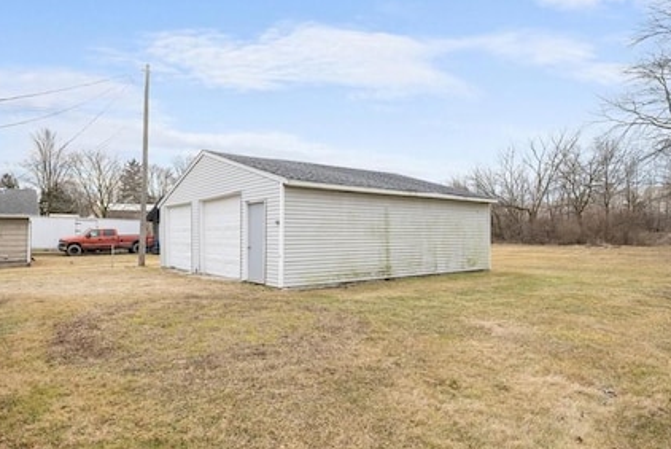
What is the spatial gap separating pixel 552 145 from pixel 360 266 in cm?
3482

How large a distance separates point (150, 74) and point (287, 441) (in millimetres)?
16539

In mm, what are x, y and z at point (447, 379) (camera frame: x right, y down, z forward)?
(1017, 1459, 4528)

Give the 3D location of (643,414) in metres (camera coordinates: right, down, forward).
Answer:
(2.34, 1.48, 3.94)

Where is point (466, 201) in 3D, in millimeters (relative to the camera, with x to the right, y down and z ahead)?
(3996, -704, 15391)

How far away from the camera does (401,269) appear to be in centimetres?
1317

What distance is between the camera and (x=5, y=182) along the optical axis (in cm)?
3541

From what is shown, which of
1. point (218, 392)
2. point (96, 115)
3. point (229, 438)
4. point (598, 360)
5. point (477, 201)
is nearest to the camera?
point (229, 438)

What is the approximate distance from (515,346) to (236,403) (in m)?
3.56

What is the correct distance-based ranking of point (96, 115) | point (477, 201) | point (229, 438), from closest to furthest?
point (229, 438), point (477, 201), point (96, 115)

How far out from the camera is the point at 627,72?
21.4 metres

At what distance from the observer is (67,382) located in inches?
159

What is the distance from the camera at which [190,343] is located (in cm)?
548

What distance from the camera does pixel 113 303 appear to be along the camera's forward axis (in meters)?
7.91

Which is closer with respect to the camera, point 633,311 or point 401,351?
point 401,351

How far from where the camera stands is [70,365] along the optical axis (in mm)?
4538

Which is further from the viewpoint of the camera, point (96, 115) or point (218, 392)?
point (96, 115)

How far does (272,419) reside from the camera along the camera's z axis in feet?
11.4

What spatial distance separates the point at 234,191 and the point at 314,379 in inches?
326

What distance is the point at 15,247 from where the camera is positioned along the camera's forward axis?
16.4 metres

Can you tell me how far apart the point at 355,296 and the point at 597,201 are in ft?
121

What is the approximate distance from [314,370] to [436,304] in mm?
4387
